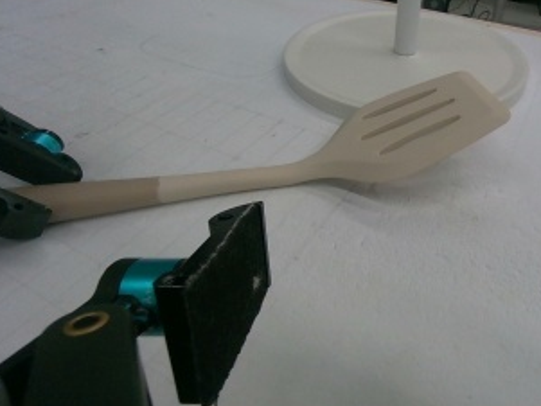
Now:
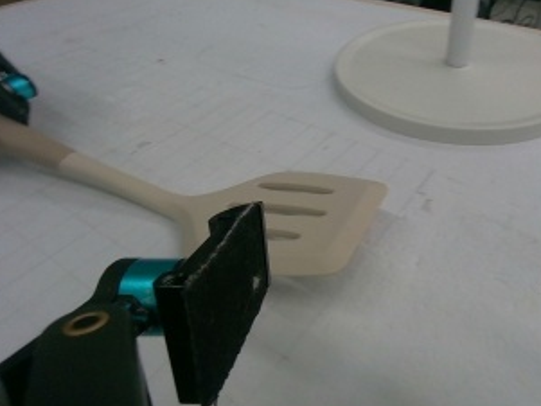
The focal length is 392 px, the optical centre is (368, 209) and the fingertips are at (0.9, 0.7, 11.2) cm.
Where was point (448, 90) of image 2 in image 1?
[396, 78]
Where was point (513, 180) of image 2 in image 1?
[456, 162]
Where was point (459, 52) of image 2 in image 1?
[406, 41]
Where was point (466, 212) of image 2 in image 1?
[410, 194]
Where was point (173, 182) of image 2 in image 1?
[114, 171]
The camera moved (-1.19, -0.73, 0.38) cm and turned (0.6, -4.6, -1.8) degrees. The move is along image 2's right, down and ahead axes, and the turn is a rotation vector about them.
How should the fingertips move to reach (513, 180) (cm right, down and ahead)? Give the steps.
Match in image 1: (456, 162)
Lens distortion: small
With the camera's turn undone = (456, 162) rotated by (-0.6, 4.6, 1.8) degrees = (491, 169)
Parallax in x = 491 − 513 = -22 px
Pixels from centre = 491 − 368 = 123 px
Depth = (focal length × move right − pixels from centre × move ahead) / parallax = (392 × (-1.19) − 123 × 0.38) / (-22) = (-466.48 − 46.74) / (-22) = -513.22 / (-22) = 23.3 cm
Right of the camera = (x − centre x) × depth / focal length = (513 − 368) × 23.3 / 392 = 8.6 cm
Down from the camera = (y − centre y) × depth / focal length = (180 − 209) × 23.3 / 392 = -1.7 cm
From the fingertips = (right, down, depth) − fingertips = (8.6, -1.7, 23.3) − (0.9, 0.7, 11.2) = (7.7, -2.4, 12.1) cm
Between the fingers? no
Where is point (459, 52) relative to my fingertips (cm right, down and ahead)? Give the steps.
Match in image 1: (406, 41)
Lens distortion: small
With the camera's turn undone = (406, 41) rotated by (-0.6, 4.6, 1.8) degrees = (443, 46)
Parallax in x = 443 − 459 = -16 px
Pixels from centre = 443 − 368 = 75 px
Depth = (focal length × move right − pixels from centre × move ahead) / parallax = (392 × (-1.19) − 75 × 0.38) / (-16) = (-466.48 − 28.5) / (-16) = -494.98 / (-16) = 30.9 cm
Right of the camera = (x − centre x) × depth / focal length = (459 − 368) × 30.9 / 392 = 7.2 cm
Down from the camera = (y − centre y) × depth / focal length = (52 − 209) × 30.9 / 392 = -12.4 cm
From the fingertips = (right, down, depth) − fingertips = (7.2, -12.4, 30.9) − (0.9, 0.7, 11.2) = (6.3, -13.1, 19.7) cm
Between the fingers? no
